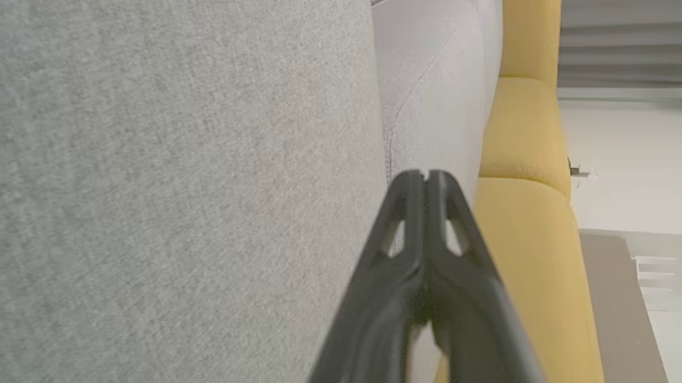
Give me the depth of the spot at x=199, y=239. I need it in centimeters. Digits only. 20
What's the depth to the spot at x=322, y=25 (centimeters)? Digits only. 30
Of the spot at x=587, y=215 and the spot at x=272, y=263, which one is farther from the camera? spot at x=587, y=215
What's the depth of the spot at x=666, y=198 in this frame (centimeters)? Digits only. 209
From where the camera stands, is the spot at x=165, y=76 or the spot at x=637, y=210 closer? spot at x=165, y=76
